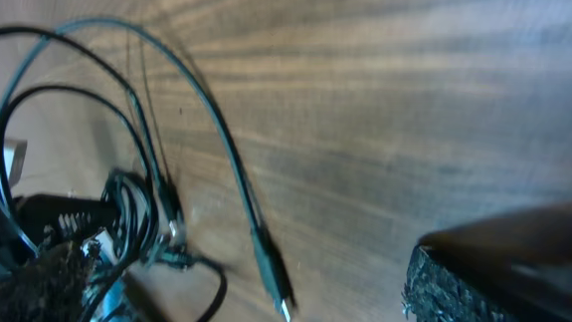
Input: Figure out the three-component gripper-frame offset to the plug near column 273, row 272.
[a] 9 millimetres right, 54 millimetres down and 46 millimetres forward
[b] 9 millimetres right, 54 millimetres up and 46 millimetres forward
Output: a
